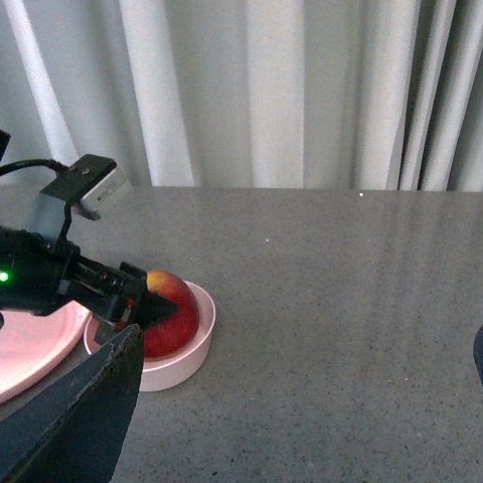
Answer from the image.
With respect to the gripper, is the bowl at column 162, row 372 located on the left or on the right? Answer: left
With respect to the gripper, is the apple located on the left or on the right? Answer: left
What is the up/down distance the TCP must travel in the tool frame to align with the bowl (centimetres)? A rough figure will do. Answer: down: 19
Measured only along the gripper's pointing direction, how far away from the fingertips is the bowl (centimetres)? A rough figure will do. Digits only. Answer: 16
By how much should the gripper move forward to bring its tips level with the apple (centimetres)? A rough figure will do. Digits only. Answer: 19
